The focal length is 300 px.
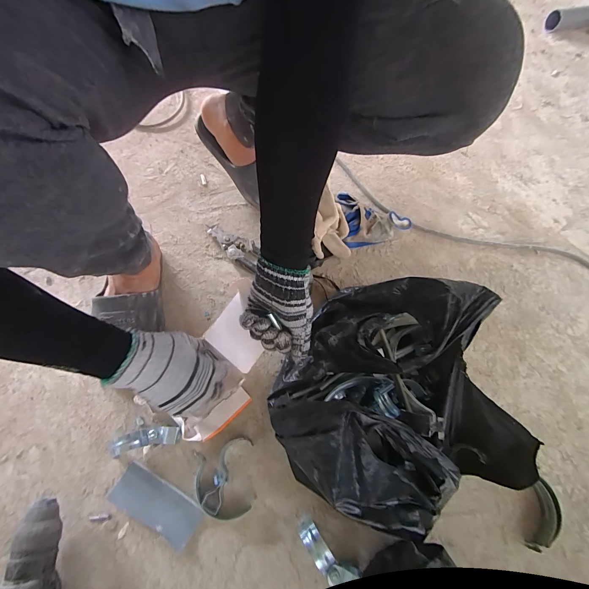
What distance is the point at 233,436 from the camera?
47.6 cm

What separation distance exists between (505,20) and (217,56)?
0.997 ft

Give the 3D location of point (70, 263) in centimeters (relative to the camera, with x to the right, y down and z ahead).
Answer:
(-22.5, -3.2, 30.2)

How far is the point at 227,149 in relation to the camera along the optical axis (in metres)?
0.60

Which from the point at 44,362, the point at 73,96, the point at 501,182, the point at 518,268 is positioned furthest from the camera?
the point at 501,182

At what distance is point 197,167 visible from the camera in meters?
0.71

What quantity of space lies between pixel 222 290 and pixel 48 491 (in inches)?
15.36

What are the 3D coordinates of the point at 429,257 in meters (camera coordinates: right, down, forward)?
(0.282, -0.078, 0.628)

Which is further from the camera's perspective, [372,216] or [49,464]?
[372,216]

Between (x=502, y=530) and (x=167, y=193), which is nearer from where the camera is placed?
(x=502, y=530)

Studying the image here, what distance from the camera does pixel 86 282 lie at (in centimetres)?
57.5

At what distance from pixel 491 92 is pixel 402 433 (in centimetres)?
38.1

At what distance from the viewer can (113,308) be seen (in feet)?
1.61

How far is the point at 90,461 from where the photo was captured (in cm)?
45.2

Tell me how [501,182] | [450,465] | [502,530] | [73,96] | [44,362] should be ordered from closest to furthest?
[73,96], [44,362], [450,465], [502,530], [501,182]

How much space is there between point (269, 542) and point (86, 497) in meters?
0.27

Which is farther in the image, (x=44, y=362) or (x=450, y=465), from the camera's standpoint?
(x=450, y=465)

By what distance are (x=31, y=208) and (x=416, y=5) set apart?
365 mm

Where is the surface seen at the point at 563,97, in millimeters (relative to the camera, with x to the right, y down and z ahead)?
(807, -592, 902)

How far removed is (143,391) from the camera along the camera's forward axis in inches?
15.31

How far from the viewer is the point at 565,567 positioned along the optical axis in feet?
1.38

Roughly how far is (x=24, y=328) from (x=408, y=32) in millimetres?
483

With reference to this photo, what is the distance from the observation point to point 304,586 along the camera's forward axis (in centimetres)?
40.5
